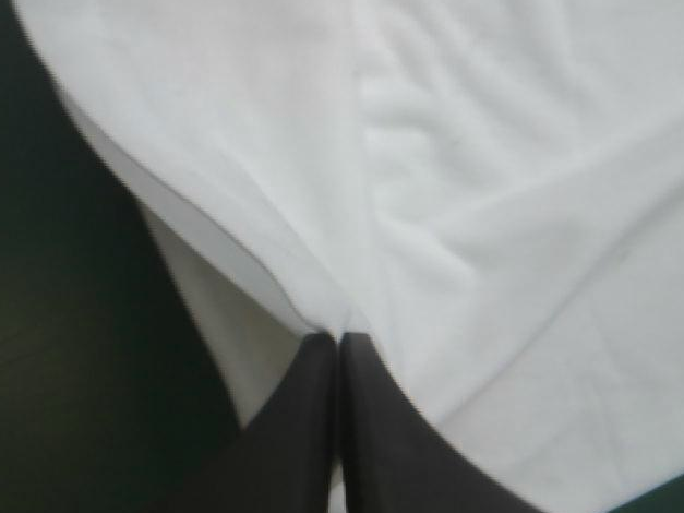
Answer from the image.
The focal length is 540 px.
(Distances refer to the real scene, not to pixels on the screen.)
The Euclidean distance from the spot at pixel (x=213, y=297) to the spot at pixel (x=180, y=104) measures six centimetres.
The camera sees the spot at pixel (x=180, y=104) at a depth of seventeen centimetres.
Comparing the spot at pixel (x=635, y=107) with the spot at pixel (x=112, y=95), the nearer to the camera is the spot at pixel (x=112, y=95).
